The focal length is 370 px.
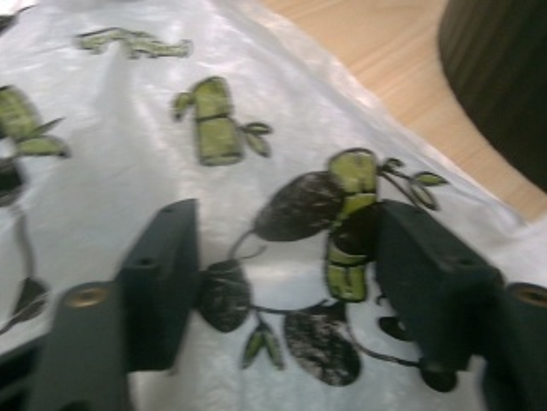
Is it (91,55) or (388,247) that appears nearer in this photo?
(388,247)

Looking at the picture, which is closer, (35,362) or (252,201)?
(35,362)

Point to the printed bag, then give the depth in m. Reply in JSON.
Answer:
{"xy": [147, 172], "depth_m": 0.113}

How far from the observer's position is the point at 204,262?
97mm

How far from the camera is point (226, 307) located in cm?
9.1

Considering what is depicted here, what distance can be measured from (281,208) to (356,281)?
0.089 ft

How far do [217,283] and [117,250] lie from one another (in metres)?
0.029

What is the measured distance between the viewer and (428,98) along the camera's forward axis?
15.7cm

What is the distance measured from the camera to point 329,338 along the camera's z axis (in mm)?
88

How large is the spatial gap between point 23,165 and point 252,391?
0.311 feet

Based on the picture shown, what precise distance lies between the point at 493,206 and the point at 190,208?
0.085 meters

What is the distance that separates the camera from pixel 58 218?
0.100 m

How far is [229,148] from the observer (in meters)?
0.119

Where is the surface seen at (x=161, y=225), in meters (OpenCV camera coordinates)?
(-0.026, 0.005, 0.086)

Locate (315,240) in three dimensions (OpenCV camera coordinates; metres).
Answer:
(0.011, 0.009, 0.099)

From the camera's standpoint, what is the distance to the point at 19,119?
0.409ft

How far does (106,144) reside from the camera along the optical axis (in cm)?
11.8

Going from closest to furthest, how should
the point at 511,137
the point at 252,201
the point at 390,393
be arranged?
the point at 390,393 → the point at 252,201 → the point at 511,137
